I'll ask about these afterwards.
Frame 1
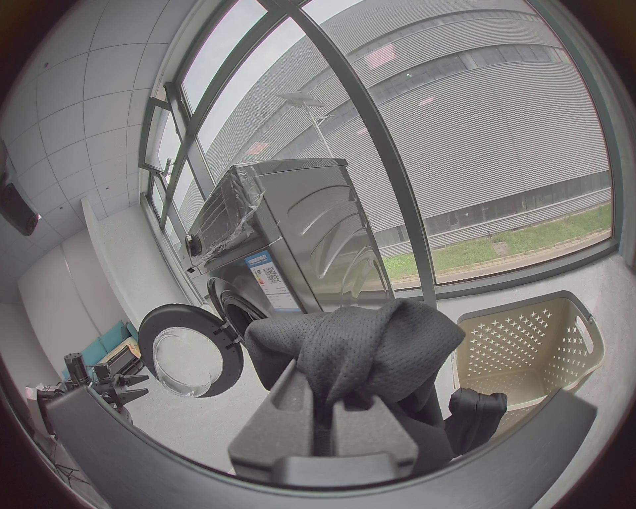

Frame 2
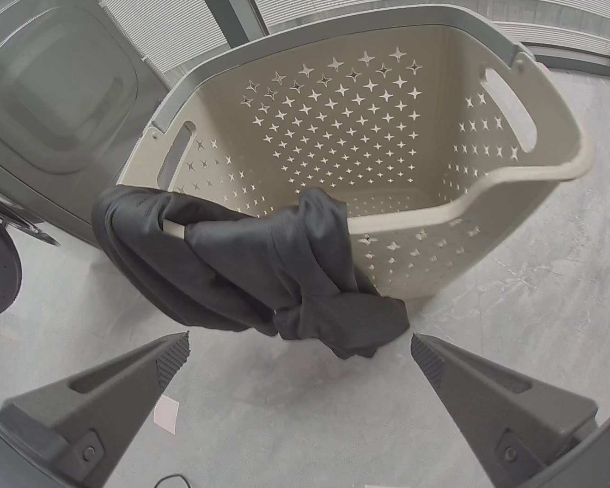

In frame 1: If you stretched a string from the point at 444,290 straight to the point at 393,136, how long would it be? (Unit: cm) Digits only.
85.4
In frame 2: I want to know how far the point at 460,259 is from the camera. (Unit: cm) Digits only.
20.7
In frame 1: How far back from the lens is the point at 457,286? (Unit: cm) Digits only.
79.1
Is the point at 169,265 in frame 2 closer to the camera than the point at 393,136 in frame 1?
yep
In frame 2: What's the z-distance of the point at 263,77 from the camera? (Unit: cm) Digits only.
27.8
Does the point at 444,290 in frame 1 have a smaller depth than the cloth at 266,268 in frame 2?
nope
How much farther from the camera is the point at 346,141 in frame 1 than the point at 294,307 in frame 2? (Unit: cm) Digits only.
57.1
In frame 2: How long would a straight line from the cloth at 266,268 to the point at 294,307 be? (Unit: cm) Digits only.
4.9
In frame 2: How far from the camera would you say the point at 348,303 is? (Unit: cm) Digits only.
18.4
